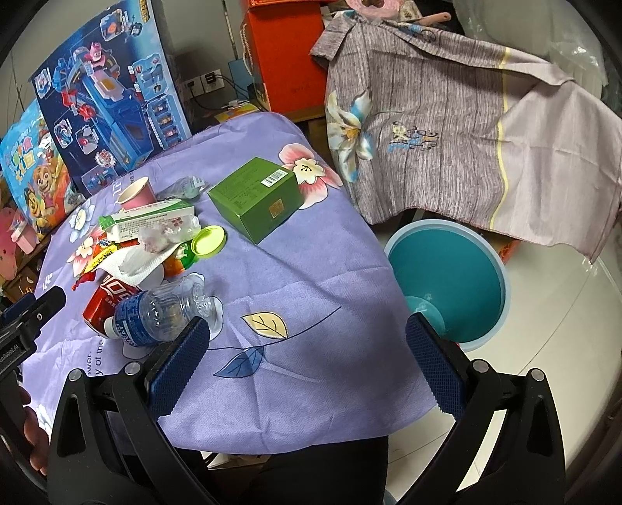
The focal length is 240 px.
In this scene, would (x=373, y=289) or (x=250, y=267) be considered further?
(x=250, y=267)

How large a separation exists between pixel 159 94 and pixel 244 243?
1.552ft

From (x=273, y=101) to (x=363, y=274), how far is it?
0.591m

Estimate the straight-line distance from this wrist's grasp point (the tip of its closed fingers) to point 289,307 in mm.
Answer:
128

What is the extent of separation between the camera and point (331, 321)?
0.769 ft

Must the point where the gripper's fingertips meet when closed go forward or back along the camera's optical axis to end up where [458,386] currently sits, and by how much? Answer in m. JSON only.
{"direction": "back", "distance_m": 0.072}

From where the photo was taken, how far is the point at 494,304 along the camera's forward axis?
11.89 inches

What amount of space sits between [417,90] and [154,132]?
27.76 inches

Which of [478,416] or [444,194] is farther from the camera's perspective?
[444,194]

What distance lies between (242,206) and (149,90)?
466 mm

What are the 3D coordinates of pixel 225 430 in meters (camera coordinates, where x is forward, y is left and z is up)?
(0.169, 0.078, -0.171)

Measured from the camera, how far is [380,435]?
6.72 inches

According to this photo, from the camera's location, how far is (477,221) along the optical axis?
40.8cm

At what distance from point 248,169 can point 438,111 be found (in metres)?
0.500

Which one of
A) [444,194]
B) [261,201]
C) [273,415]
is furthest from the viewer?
[444,194]

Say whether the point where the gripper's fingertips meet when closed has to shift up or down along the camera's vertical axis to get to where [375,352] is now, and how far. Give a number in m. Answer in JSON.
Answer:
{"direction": "down", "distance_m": 0.062}

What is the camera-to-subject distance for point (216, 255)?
320 millimetres

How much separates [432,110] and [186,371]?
0.676 metres

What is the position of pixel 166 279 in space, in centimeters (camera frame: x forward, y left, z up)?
(30.4, 20.6, -4.4)

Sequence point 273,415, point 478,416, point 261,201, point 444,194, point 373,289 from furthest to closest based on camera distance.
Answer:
1. point 444,194
2. point 261,201
3. point 373,289
4. point 273,415
5. point 478,416

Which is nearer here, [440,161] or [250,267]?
[250,267]

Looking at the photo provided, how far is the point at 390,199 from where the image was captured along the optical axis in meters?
0.502

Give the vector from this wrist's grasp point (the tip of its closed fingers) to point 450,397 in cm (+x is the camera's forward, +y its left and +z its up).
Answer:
(-6.9, -4.9, -1.5)

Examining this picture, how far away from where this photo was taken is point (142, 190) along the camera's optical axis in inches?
13.11

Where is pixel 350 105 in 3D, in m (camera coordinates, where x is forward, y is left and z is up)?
(0.503, -0.106, 0.355)

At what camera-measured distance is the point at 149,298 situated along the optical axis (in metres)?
0.215

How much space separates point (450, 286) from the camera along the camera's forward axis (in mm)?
437
